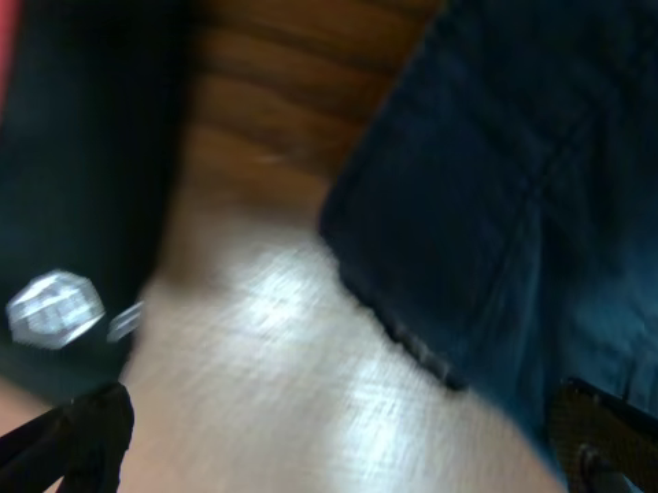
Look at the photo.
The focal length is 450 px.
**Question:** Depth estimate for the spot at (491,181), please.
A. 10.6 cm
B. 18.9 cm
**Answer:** A

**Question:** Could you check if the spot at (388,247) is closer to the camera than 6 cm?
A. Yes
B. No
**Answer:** B

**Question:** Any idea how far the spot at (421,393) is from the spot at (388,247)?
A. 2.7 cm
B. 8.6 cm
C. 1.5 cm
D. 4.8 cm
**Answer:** D

